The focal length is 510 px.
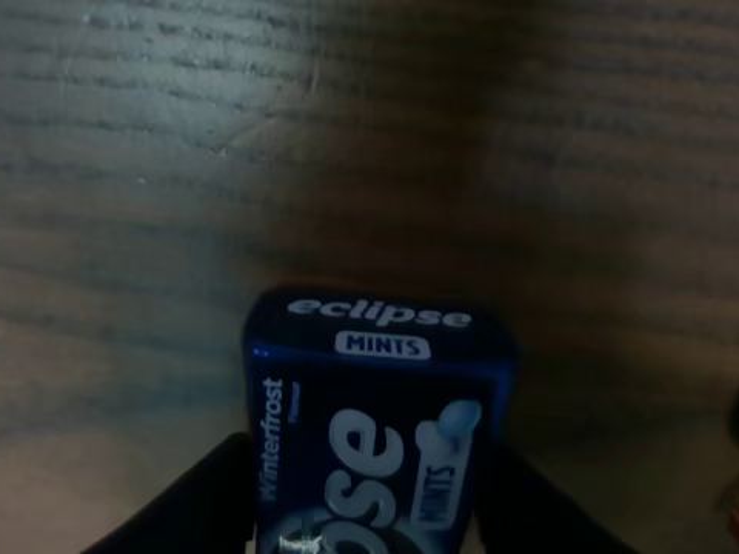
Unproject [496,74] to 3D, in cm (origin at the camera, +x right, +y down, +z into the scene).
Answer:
(1.9, -3.1, 7.7)

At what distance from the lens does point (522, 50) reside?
76mm

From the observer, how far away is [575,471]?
0.329ft

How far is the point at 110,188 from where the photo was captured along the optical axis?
0.084 meters

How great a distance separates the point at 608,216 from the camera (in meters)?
0.084

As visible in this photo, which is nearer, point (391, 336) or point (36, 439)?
point (391, 336)

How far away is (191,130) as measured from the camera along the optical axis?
0.081m

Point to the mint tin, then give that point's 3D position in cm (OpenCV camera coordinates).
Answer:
(379,448), at (0.1, 2.4, 7.0)

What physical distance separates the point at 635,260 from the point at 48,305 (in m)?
0.104

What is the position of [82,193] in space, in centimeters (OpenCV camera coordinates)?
(-4.8, -1.4, 8.4)

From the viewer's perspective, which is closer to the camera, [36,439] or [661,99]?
[661,99]

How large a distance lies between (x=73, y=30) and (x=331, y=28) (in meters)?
0.039

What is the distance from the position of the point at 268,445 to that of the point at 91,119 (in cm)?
5.8

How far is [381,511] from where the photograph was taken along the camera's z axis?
73 millimetres

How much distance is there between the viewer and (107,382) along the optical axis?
0.317ft

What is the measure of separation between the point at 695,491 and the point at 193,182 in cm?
11.4

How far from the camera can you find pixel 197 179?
0.273ft

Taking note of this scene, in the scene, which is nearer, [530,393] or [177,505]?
[177,505]
